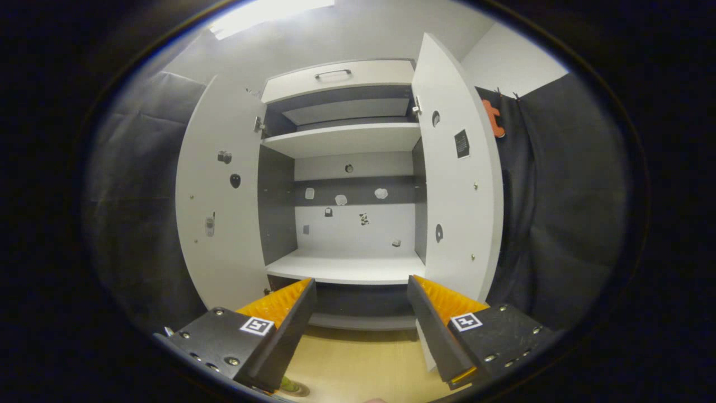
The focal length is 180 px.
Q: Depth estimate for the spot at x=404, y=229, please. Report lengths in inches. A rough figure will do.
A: 28 in, roughly.
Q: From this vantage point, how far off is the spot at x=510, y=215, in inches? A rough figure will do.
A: I'd estimate 29 in.
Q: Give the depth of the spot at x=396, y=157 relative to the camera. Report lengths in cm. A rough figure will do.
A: It's 69 cm away.
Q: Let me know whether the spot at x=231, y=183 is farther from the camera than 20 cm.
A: yes
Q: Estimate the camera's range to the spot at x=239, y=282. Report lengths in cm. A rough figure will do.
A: Roughly 34 cm from the viewpoint.
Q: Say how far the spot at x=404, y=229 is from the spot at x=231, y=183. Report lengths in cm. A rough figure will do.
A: It comes to 63 cm.
